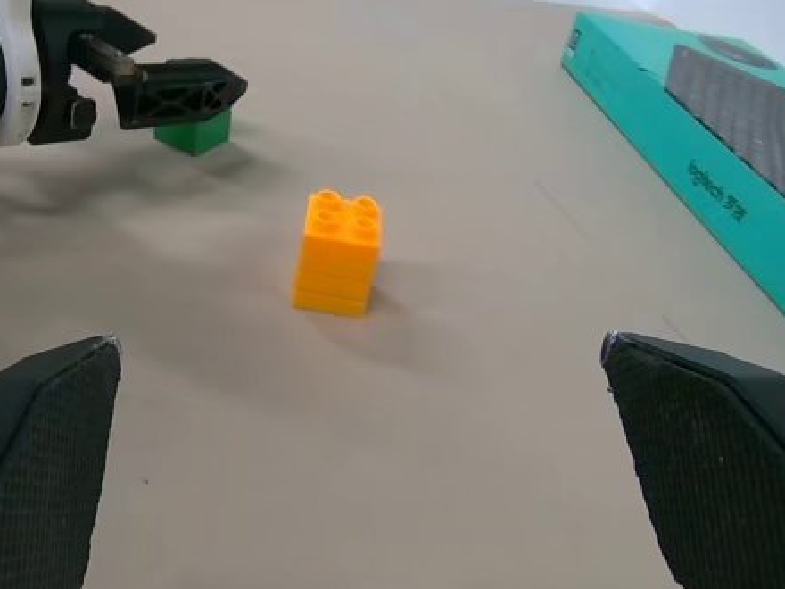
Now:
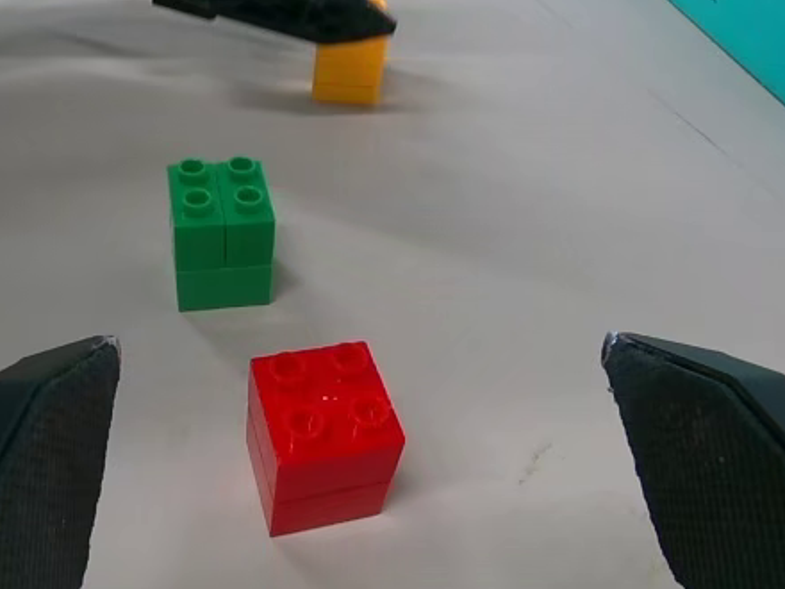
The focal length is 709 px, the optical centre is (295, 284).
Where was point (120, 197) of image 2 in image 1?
hidden
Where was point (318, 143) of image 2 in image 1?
[289, 363]
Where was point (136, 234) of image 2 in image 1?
hidden
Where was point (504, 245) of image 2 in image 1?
[487, 522]
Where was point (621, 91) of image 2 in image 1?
[635, 317]
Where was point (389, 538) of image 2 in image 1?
out of view
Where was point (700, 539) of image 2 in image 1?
on the gripper
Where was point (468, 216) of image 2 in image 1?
[449, 477]
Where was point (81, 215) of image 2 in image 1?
out of view
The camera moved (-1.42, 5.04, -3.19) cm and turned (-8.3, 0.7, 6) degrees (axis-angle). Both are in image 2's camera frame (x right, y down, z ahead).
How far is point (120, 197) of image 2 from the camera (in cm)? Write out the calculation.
In image 1: hidden, so can't triangulate
Depth by eye ~ 26.4 cm
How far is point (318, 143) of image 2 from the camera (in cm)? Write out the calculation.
In image 1: (289, 363)
Lens distortion: small
Corrected for the turn = (289, 363) rotated by (8.3, -0.7, -6) degrees = (283, 261)
Shift in y = 261 - 143 = 118 px
Pixels from centre = 261 - 284 = -23 px
Depth = (focal length * move down - pixels from centre * move ahead) / shift = (709 * 5.04 - (-23) * (-3.19)) / 118 = (3573.36 - 73.37) / 118 = 3499.99 / 118 = 29.7 cm
